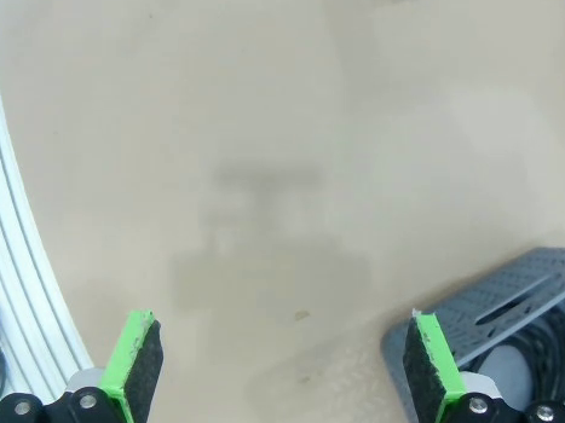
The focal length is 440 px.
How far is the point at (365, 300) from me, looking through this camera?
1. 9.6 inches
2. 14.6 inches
2.
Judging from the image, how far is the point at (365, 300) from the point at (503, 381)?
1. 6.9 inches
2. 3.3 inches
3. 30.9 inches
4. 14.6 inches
1.
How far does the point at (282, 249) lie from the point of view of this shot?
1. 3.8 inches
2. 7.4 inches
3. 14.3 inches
3.
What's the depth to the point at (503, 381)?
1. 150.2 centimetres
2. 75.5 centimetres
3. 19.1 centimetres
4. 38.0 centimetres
4.
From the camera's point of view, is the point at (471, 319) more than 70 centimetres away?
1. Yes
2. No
2.
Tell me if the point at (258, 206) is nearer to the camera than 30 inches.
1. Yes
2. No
1.
